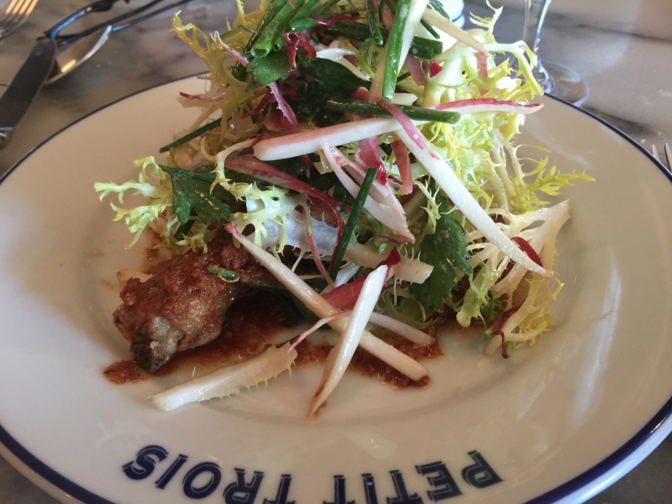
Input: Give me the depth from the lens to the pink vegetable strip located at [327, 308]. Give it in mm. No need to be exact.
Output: 247 mm.
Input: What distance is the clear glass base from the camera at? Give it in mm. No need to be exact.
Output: 395 mm.
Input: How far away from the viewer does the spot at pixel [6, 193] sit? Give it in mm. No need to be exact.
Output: 290 mm.
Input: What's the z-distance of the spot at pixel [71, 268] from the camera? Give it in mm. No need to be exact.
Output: 274 mm.
